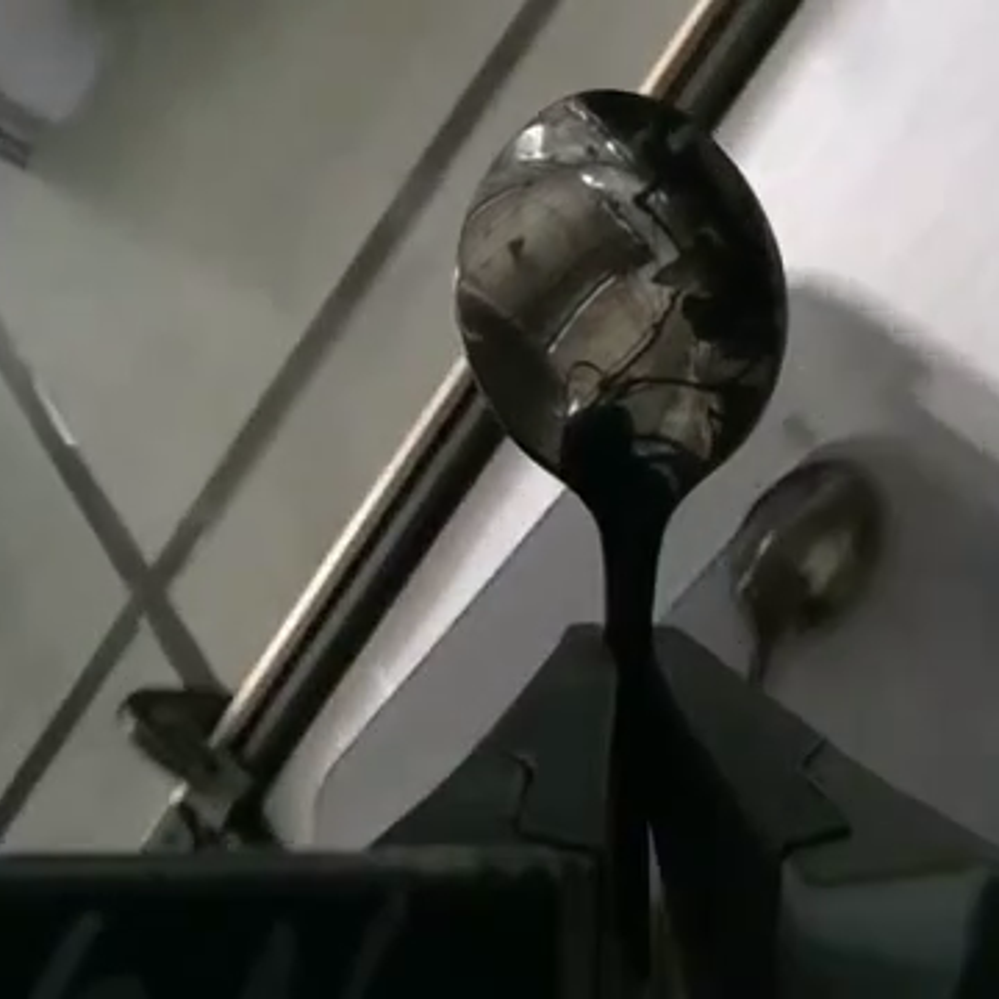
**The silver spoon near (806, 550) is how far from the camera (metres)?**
0.260 metres or so.

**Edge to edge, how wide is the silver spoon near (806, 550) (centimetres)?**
About 5.3 centimetres, judging by the image.

